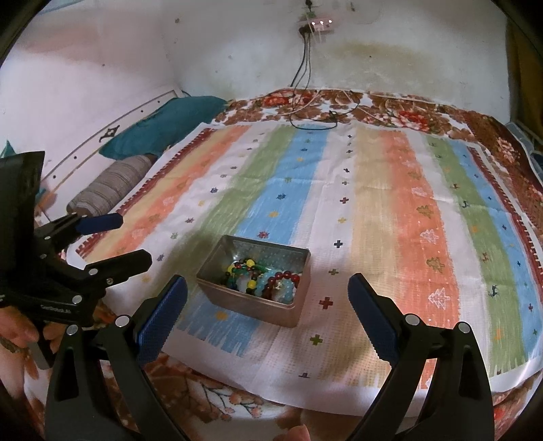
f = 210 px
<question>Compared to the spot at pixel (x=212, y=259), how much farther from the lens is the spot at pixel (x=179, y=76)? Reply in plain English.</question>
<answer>About 767 mm further away.</answer>
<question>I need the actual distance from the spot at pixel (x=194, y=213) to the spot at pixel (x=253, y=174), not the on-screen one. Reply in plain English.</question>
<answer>approx 193 mm</answer>
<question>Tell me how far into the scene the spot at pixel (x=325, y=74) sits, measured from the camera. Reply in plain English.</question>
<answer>It's about 844 mm away.</answer>
